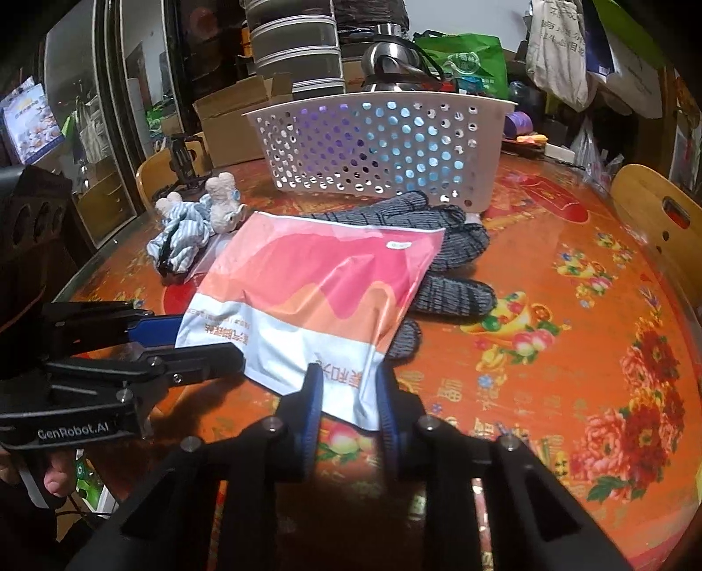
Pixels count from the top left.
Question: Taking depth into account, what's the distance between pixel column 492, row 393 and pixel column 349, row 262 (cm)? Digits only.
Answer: 10.3

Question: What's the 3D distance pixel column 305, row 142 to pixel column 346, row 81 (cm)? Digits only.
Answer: 86.2

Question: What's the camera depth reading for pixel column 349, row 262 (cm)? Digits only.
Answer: 14.1

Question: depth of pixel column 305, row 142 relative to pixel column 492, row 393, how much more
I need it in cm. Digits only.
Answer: 12.5

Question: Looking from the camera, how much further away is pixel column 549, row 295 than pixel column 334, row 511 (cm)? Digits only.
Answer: 6.9

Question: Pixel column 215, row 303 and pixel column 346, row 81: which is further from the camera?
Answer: pixel column 346, row 81

